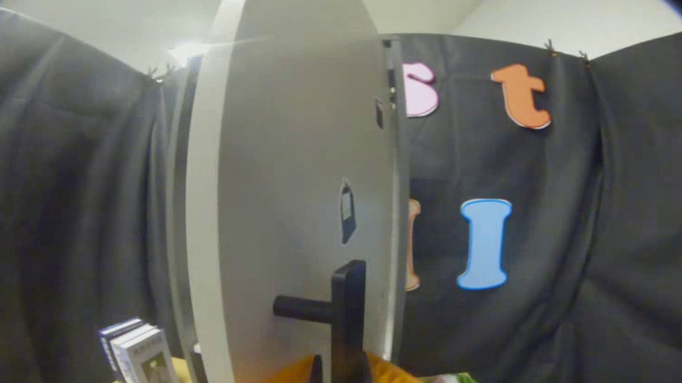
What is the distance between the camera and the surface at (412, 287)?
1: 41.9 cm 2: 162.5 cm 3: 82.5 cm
3

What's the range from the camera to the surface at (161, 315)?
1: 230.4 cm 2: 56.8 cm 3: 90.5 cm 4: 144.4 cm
3

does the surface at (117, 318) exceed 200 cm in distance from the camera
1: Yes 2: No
2

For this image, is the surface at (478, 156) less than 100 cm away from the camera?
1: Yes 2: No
1

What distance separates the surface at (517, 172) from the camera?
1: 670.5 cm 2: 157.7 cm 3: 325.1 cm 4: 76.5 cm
4

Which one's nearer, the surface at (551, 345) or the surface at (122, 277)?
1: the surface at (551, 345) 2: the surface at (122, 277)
1

